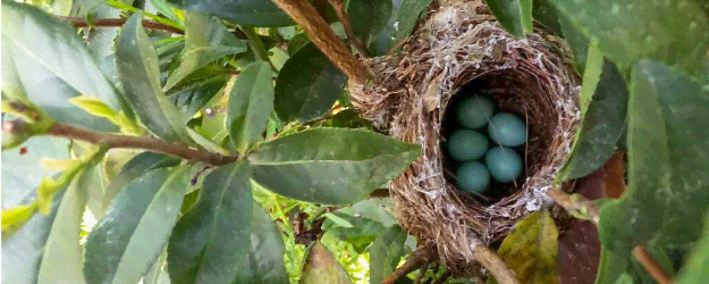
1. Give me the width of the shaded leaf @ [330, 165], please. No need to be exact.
4cm
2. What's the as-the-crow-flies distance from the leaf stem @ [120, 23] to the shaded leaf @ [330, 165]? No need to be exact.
19cm
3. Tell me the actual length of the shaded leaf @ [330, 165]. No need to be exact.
8cm
